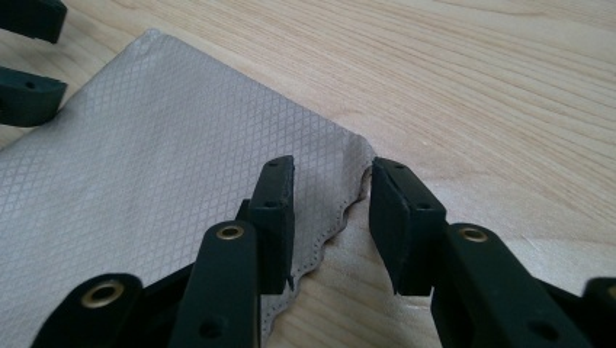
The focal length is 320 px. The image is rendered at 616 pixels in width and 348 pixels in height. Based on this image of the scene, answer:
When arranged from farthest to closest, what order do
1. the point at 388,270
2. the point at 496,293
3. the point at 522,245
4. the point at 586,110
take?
the point at 586,110 → the point at 522,245 → the point at 388,270 → the point at 496,293

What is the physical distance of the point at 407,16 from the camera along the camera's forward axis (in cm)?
15.4

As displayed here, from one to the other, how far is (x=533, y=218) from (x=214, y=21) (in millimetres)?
167

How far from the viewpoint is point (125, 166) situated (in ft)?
0.411

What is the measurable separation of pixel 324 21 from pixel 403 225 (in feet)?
0.402

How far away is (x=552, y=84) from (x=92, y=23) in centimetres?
22.5

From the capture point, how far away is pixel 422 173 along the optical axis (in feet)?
0.386

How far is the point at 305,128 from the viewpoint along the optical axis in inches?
4.48

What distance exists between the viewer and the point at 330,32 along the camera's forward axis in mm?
153

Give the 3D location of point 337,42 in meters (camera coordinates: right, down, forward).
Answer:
(0.015, -0.063, 0.150)

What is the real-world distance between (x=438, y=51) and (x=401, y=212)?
0.103 m

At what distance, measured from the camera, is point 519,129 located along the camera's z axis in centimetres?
12.4

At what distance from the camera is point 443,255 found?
0.226 ft

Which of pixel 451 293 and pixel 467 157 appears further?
pixel 467 157

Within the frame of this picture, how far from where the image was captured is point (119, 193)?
12.0 cm

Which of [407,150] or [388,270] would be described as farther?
[407,150]

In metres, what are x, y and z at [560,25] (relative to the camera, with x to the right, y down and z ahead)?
(0.118, -0.070, 0.146)
